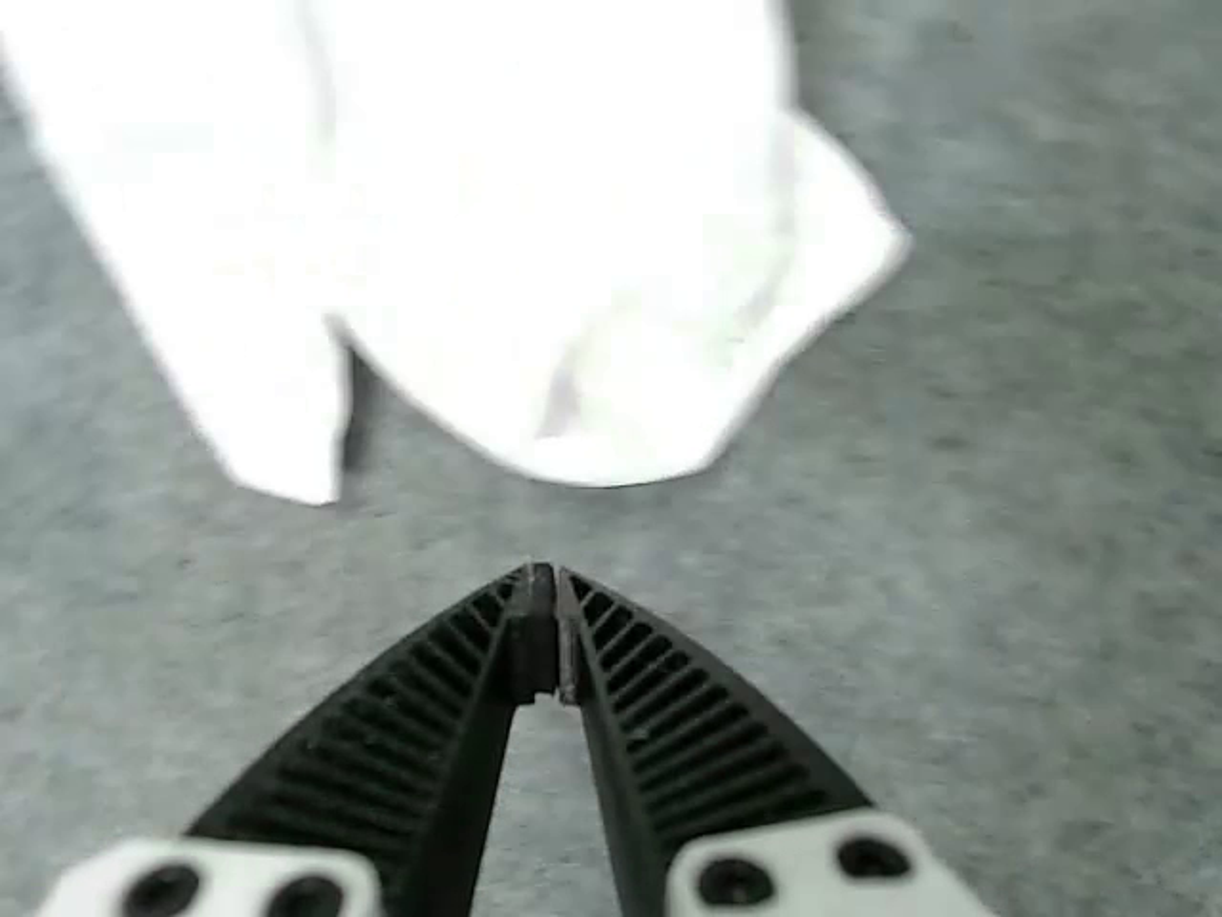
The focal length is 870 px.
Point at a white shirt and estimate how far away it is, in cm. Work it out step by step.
Position in the image: (518, 230)
Edge pixels: (96, 252), (904, 252)
Span in the image = 904 - 96 = 808 px
True span ~ 20.5 cm
Depth = focal length * true span / span in the image = 870 * 20.5 / 808 = 22.1 cm
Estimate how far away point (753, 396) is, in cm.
22.8
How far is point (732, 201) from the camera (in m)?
0.21
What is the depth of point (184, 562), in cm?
24.6
